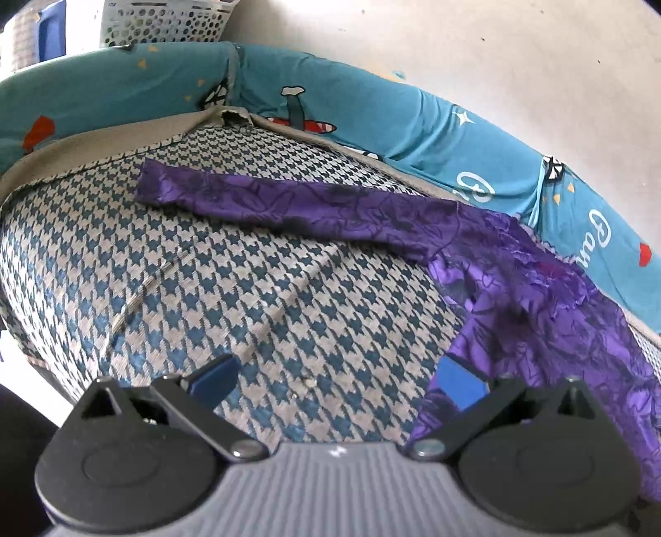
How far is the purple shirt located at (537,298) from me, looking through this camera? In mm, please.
Close to 372 mm.
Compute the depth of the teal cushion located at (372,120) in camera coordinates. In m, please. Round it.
I'd say 0.53 m.
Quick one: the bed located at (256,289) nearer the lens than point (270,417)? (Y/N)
N
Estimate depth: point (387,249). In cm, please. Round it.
The depth is 36 cm.
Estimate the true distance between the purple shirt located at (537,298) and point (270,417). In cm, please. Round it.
Approximately 38 cm.
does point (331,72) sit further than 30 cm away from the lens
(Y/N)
Y
